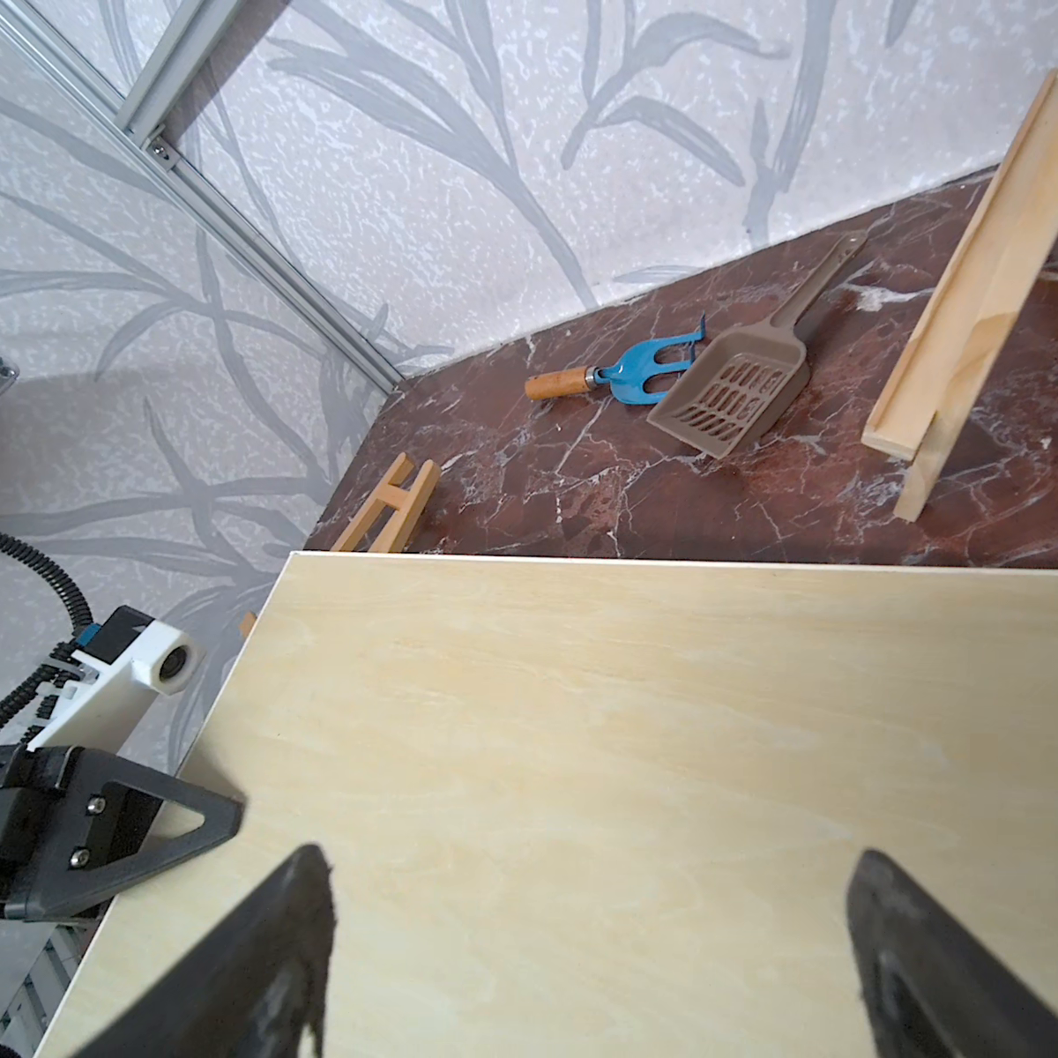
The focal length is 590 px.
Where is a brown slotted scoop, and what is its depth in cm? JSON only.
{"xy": [735, 391], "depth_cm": 44.0}
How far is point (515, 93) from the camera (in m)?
0.53
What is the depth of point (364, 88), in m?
0.57
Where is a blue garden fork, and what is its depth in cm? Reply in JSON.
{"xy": [635, 368], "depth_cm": 53.1}
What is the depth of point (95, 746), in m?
0.32
